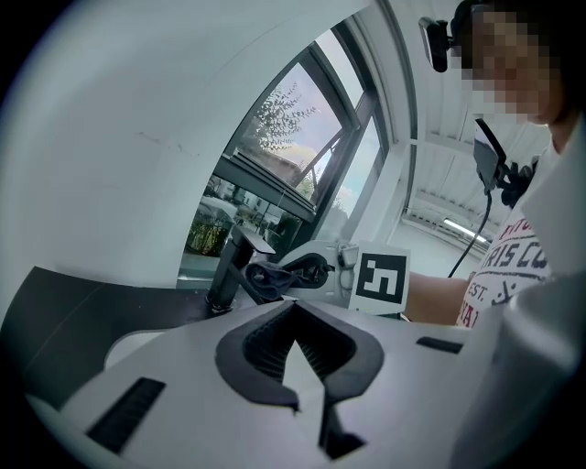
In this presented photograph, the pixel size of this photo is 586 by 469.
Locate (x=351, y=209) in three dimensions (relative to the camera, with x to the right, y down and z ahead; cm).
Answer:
(67.1, -29.8, 155.5)

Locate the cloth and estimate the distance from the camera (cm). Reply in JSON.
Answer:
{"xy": [266, 280], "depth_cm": 18.5}

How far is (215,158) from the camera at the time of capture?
224 millimetres

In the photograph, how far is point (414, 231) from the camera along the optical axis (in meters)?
3.19

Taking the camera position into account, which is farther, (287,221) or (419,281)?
(287,221)

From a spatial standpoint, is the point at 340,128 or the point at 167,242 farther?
the point at 340,128

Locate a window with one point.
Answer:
[301, 137]

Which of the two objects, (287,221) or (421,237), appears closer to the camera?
(287,221)

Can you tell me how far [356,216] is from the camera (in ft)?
5.48

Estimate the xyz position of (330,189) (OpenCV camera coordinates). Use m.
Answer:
(0.256, -0.325, 0.948)

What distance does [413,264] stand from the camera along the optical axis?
9.988 feet

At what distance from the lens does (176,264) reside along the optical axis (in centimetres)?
24.3

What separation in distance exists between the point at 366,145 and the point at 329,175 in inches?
32.37

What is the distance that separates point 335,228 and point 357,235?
30.2cm

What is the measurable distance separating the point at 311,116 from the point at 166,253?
937 millimetres

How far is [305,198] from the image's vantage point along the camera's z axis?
833mm

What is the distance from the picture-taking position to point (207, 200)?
1.839 ft

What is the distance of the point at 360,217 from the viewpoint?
5.422 ft

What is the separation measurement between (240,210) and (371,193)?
162.4 centimetres

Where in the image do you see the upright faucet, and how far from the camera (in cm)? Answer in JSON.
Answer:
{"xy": [229, 267], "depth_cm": 23.4}
